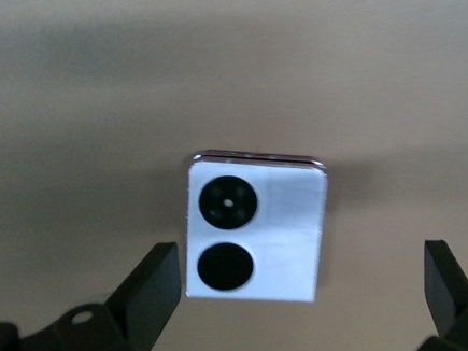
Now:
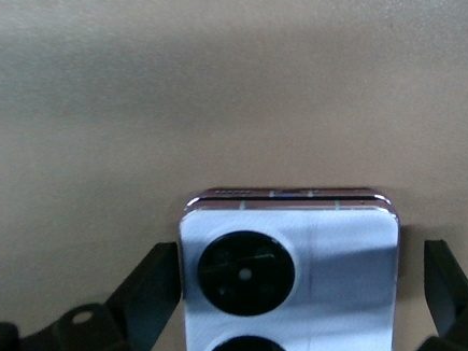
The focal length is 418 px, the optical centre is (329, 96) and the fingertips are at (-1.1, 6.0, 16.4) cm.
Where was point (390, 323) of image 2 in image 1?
[318, 241]
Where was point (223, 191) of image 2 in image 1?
[216, 151]
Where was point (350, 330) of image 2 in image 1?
[292, 244]
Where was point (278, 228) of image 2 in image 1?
[250, 176]
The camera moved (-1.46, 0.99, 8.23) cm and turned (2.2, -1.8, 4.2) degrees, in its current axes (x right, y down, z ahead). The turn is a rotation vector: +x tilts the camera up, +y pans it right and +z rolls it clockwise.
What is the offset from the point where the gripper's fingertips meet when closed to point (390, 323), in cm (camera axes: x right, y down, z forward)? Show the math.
Match in image 1: (318, 241)
Lens distortion: small
Corrected for the turn = (318, 241) rotated by (-2.2, 1.8, -4.2) degrees = (342, 259)
Parallax in y = 259 − 323 = -64 px
Pixels from centre = 259 − 96 = 163 px
Depth = (focal length × move down − pixels from centre × move ahead) / parallax = (418 × 0.99 − 163 × 8.23) / (-64) = (413.82 − 1341.49) / (-64) = -927.67 / (-64) = 14.5 cm
Right of the camera = (x − centre x) × depth / focal length = (390 − 329) × 14.5 / 418 = 2.1 cm
Down from the camera = (y − centre y) × depth / focal length = (323 − 96) × 14.5 / 418 = 7.9 cm
From the fingertips = (right, down, depth) − fingertips = (2.1, 7.9, 14.5) − (-1.1, 6.0, 16.4) = (3.2, 1.9, -1.9) cm
Between the fingers? maybe
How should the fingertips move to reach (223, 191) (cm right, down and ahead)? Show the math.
Match in image 1: (216, 151)
Lens distortion: small
Corrected for the turn = (216, 151) rotated by (-2.2, 1.8, -4.2) degrees = (234, 175)
Parallax in y = 175 − 191 = -16 px
Pixels from centre = 175 − 96 = 79 px
Depth = (focal length × move down − pixels from centre × move ahead) / parallax = (418 × 0.99 − 79 × 8.23) / (-16) = (413.82 − 650.17) / (-16) = -236.35 / (-16) = 14.8 cm
Right of the camera = (x − centre x) × depth / focal length = (223 − 329) × 14.8 / 418 = -3.8 cm
Down from the camera = (y − centre y) × depth / focal length = (191 − 96) × 14.8 / 418 = 3.4 cm
From the fingertips = (right, down, depth) − fingertips = (-3.8, 3.4, 14.8) − (-1.1, 6.0, 16.4) = (-2.7, -2.6, -1.6) cm
Between the fingers? no
